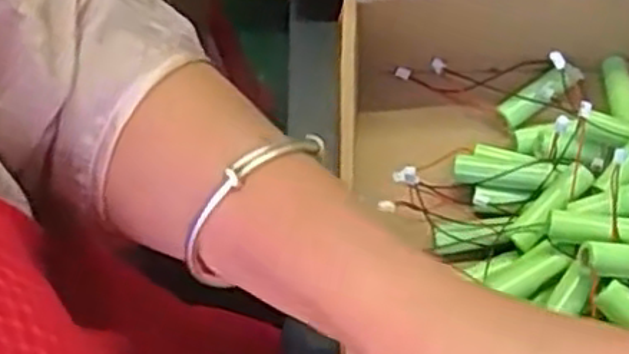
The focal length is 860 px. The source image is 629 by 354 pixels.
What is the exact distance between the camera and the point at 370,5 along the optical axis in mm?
406

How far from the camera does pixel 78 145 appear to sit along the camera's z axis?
315 millimetres

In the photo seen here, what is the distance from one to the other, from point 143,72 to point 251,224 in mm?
77

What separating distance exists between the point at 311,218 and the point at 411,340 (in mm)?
53

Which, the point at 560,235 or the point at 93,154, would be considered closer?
the point at 93,154

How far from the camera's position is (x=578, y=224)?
36.1 centimetres

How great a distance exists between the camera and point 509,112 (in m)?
0.436

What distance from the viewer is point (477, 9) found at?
41.3 cm

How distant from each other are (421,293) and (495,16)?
0.219 meters

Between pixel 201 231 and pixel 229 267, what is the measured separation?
16 mm

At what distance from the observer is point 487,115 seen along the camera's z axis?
17.40 inches

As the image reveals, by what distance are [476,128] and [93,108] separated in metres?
0.208

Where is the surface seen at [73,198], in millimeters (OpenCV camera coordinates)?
(-89, 8, 332)

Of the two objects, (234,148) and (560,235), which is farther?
(560,235)

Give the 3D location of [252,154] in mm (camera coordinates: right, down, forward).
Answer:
(-20, -8, 288)

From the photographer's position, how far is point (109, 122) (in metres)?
0.309

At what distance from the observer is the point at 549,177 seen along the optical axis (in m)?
0.401

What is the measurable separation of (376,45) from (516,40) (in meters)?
0.073

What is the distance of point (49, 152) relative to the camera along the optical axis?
1.058ft

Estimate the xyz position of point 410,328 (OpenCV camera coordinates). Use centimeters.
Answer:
(2.7, 4.2, 23.7)
